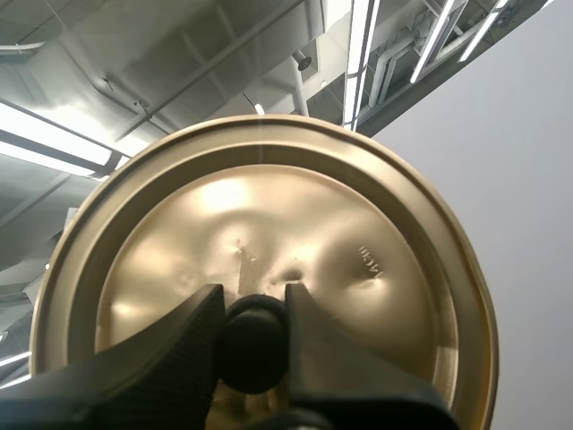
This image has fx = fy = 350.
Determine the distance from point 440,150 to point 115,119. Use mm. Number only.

1116

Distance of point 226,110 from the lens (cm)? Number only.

147.0

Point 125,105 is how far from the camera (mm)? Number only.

1115

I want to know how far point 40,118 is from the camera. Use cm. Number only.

82.5

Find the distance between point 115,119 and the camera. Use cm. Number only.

114.0

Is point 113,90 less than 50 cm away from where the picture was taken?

No

